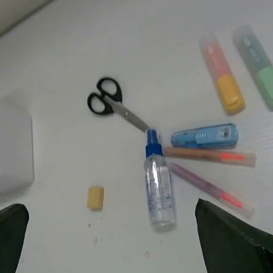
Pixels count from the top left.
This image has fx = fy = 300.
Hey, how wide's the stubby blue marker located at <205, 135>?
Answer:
2.7 centimeters
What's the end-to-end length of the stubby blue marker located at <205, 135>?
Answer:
8.5 centimeters
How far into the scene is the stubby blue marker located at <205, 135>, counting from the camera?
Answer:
36.8 centimeters
